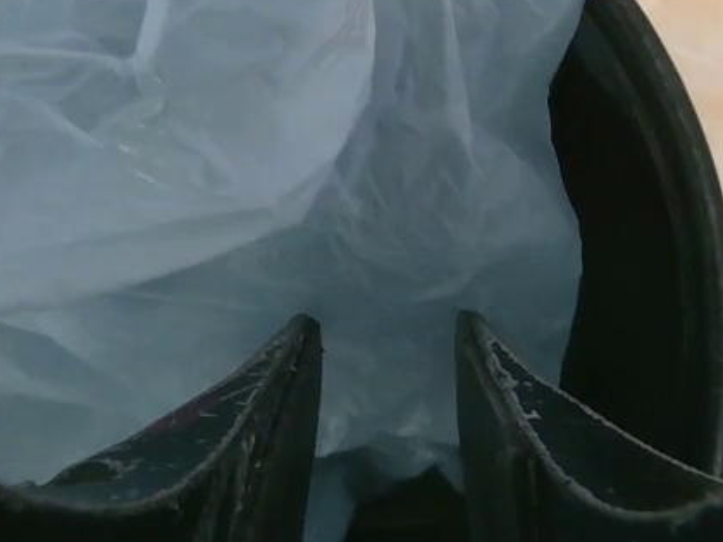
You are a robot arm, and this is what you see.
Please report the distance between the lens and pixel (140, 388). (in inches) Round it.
Approx. 6 in
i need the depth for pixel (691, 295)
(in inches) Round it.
Approx. 5 in
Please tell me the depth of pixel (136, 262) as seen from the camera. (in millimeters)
Approx. 143 mm
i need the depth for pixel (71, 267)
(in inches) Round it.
Approx. 6 in
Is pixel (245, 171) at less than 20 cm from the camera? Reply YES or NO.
YES
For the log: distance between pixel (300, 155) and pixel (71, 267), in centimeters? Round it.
Approx. 5 cm
